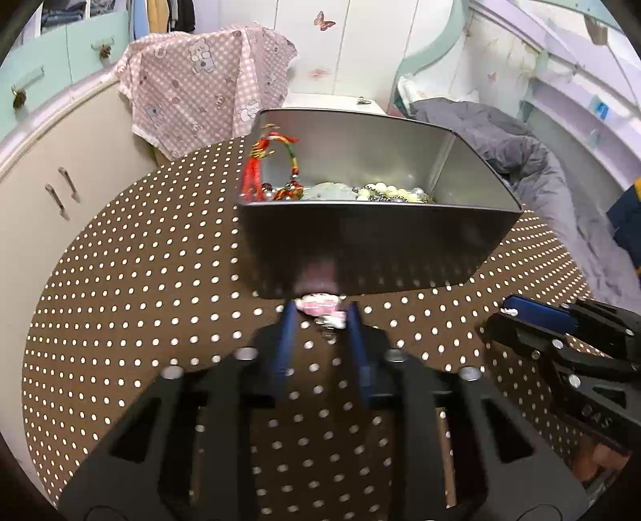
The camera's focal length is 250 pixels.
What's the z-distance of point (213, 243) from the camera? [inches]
I'd say 5.8 in.
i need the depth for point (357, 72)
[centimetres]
Somewhere near 121.7 cm.
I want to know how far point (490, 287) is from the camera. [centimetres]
About 14.7 cm.
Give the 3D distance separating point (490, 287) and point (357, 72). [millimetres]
About 1529 mm apart.
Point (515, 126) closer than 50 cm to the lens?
no
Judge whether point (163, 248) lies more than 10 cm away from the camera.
yes
